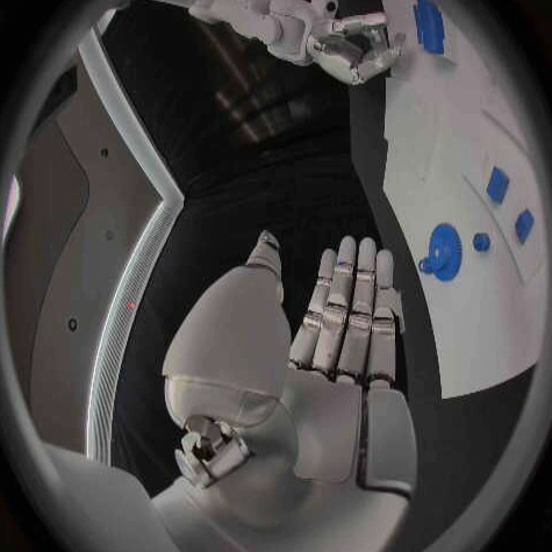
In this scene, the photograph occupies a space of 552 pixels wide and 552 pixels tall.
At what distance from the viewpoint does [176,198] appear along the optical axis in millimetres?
1617

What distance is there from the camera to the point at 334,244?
77.4 cm

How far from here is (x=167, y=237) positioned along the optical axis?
1537 millimetres

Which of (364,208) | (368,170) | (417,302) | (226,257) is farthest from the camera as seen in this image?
(226,257)

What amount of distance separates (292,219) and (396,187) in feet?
2.336

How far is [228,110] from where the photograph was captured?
103.0 centimetres

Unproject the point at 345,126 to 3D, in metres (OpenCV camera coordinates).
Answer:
(0.548, -0.951, 0.970)

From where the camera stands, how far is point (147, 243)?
4.389 feet

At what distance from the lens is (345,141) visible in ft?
3.347

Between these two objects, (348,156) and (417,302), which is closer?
(417,302)

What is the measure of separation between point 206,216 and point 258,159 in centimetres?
63.9

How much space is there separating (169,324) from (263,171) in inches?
50.04

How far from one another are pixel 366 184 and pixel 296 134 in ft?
3.044

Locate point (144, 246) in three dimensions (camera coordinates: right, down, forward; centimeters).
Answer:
(-137.4, -24.6, 131.4)

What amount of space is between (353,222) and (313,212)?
0.248 meters

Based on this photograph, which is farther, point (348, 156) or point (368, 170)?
point (348, 156)

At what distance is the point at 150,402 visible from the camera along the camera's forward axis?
31.24 inches

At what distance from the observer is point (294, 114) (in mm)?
1007

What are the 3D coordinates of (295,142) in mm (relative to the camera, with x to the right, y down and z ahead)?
(170, -930, 1188)

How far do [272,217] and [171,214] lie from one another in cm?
136.0

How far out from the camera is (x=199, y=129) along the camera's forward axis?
1159 millimetres

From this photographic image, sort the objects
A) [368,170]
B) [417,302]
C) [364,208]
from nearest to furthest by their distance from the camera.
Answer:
1. [417,302]
2. [368,170]
3. [364,208]
